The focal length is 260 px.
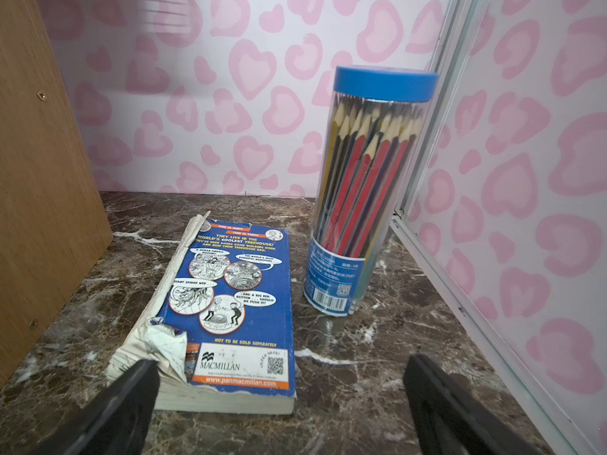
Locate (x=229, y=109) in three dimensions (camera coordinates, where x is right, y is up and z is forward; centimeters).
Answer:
(-12.6, 18.6, 41.8)

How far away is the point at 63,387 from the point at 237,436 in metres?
0.137

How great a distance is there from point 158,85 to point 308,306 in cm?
39.1

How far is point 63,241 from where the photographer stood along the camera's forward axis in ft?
0.733

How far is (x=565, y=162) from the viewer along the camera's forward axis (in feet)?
0.962

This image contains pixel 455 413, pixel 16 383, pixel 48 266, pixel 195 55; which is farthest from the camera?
pixel 195 55

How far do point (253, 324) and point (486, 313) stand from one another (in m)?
0.329

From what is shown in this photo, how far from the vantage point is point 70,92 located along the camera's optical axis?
1.201 feet

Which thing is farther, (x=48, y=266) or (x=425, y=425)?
(x=48, y=266)

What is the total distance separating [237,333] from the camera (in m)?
0.204

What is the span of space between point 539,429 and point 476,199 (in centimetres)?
26.2

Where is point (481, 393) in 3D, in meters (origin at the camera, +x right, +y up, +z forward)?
(0.144, -0.128, 0.227)

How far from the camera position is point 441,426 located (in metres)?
0.075

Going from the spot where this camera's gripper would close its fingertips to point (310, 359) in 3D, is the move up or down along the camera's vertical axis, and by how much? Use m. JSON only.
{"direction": "down", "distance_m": 0.057}

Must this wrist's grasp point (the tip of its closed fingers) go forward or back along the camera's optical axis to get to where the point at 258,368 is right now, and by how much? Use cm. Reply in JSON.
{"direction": "forward", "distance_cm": 9.0}

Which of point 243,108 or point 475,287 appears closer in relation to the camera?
point 475,287

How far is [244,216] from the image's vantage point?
398mm

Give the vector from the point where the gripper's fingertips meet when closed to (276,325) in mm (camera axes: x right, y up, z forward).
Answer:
(-15, -28, 123)

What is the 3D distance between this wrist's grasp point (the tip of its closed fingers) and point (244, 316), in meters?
0.132

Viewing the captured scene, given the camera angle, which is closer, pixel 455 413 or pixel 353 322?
pixel 455 413

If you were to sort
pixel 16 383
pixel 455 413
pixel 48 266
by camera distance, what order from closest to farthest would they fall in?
1. pixel 455 413
2. pixel 16 383
3. pixel 48 266

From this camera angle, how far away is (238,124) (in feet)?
1.420

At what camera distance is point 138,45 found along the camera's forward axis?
0.356m

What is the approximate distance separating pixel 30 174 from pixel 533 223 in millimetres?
502

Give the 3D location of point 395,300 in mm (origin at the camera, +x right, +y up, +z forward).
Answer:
(100, -76, 299)

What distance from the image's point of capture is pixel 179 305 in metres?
0.213

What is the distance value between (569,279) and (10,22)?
53.5 cm
